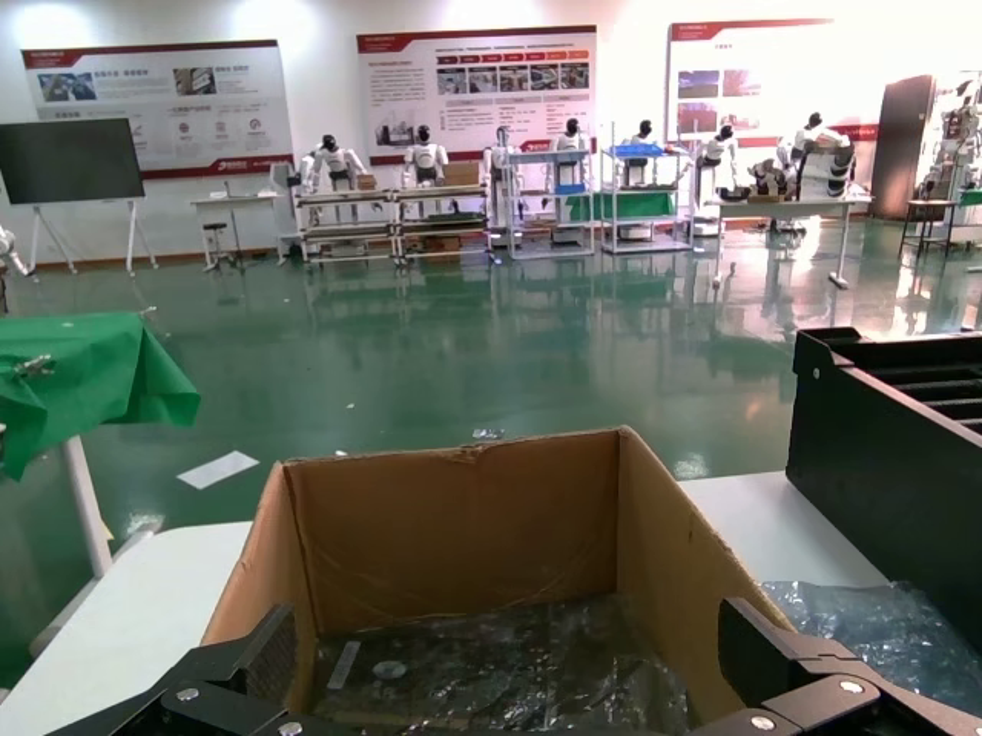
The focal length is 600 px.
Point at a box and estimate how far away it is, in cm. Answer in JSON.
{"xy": [373, 540], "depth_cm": 42.3}
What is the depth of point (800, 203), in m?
4.297
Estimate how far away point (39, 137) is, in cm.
492.2
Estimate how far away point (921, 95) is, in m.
5.948
